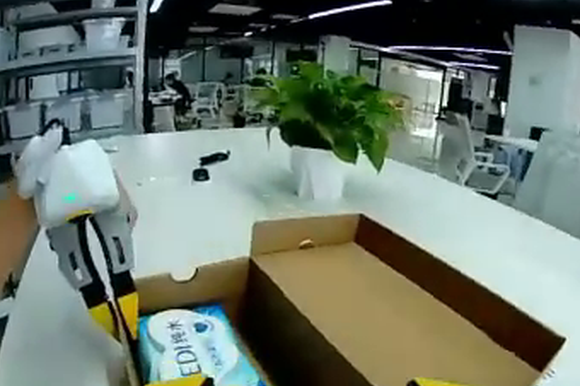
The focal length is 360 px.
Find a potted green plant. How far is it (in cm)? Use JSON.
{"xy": [331, 118], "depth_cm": 76.4}
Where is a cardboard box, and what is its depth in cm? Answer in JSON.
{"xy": [343, 311], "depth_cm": 31.6}
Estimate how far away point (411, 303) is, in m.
0.342
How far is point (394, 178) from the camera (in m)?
1.130
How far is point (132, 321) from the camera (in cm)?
30.5
